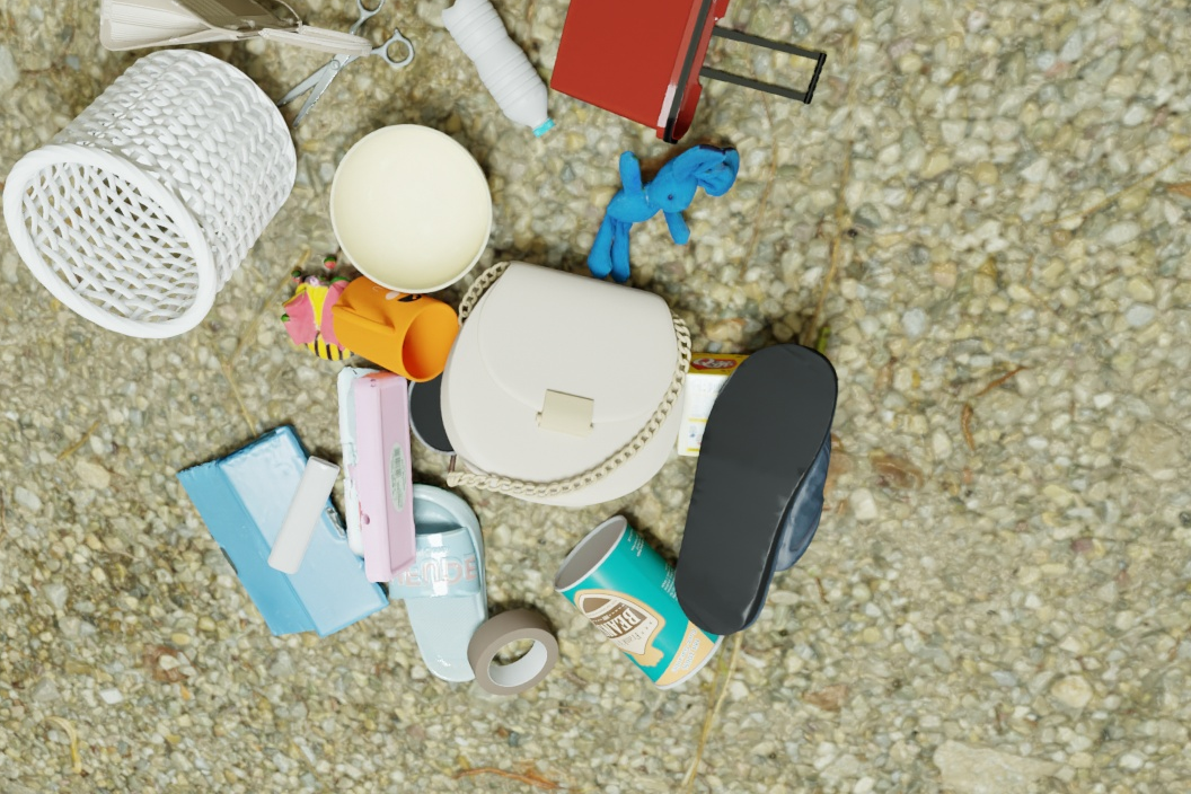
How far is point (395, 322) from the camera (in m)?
0.928
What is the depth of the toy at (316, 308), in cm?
103.4
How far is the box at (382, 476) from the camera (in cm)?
102.6
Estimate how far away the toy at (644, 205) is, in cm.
91.0
